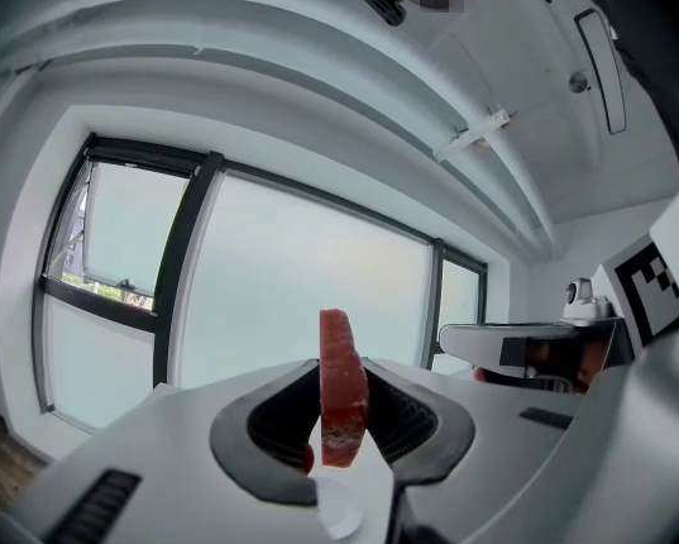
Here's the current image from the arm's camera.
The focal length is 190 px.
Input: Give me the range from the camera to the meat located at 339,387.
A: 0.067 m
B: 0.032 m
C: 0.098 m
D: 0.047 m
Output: A
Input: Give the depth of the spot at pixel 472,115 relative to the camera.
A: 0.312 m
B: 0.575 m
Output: B
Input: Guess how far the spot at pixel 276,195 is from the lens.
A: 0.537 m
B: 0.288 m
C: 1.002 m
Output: C
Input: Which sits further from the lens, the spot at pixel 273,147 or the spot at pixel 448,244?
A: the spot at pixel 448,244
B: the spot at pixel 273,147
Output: A
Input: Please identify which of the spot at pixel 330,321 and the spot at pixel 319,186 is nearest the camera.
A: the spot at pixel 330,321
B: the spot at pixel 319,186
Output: A
